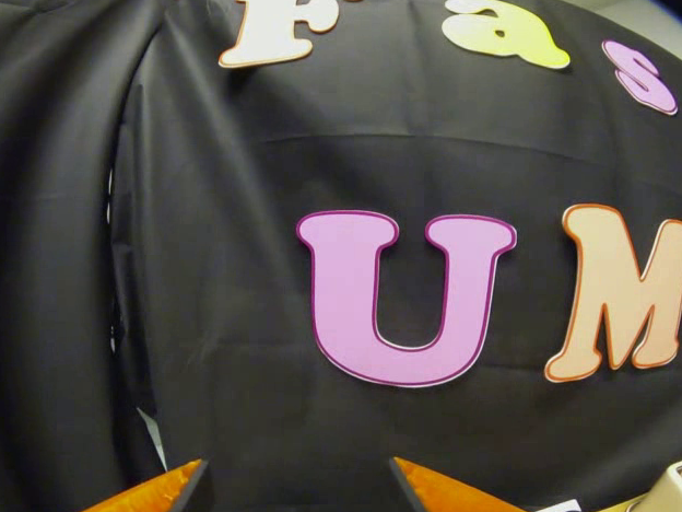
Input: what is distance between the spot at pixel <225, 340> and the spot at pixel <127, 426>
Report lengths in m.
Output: The distance separating the spot at pixel <225, 340> and the spot at pixel <127, 426> is roughly 0.236 meters.
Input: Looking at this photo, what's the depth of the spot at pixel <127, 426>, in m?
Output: The depth of the spot at pixel <127, 426> is 0.403 meters.
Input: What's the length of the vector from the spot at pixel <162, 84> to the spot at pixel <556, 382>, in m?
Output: The direct distance between the spot at pixel <162, 84> and the spot at pixel <556, 382> works out to 0.804 meters.
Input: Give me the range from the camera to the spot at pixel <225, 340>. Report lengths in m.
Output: From where the picture was taken, the spot at pixel <225, 340> is about 0.448 meters away.
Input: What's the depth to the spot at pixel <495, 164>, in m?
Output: Looking through the camera, the spot at pixel <495, 164> is about 0.435 meters away.
